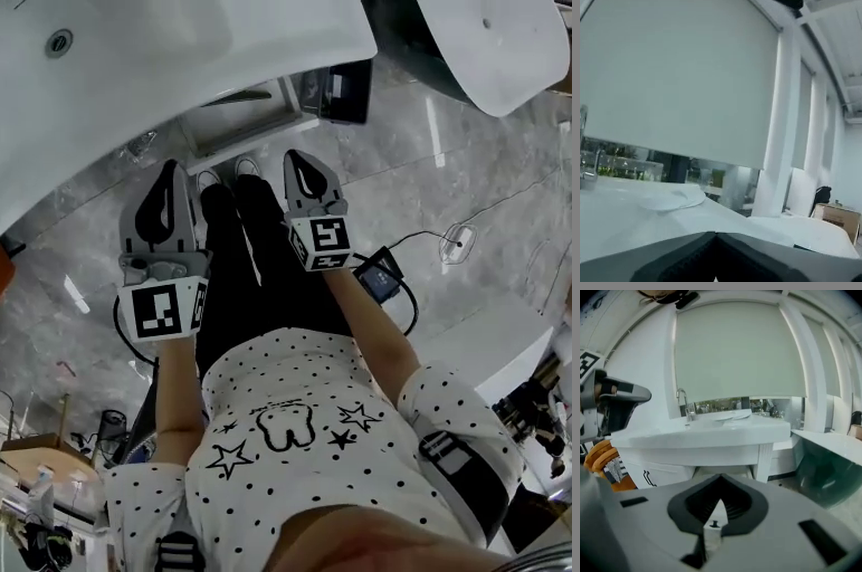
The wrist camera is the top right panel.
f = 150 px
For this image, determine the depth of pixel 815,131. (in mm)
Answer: About 2064 mm.
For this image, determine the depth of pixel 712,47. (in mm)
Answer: About 991 mm.
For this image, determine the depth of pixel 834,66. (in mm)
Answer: About 2079 mm.
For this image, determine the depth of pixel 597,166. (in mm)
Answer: About 397 mm.
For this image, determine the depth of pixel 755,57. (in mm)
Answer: About 1291 mm.
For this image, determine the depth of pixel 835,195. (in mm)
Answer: About 3093 mm.
